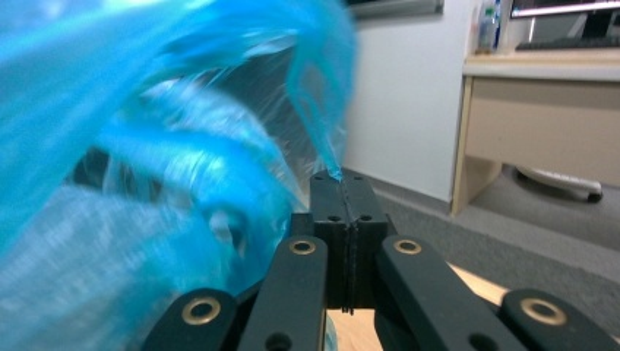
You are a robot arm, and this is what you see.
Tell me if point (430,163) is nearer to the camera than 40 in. no
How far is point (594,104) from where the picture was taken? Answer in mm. Approximately 1022 mm.
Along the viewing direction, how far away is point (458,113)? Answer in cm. It's roughly 135.1 cm from the lens.
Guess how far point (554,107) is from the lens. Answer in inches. Close to 43.6 in.
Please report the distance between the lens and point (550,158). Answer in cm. It's 117.9 cm away.
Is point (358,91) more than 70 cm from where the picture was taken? yes
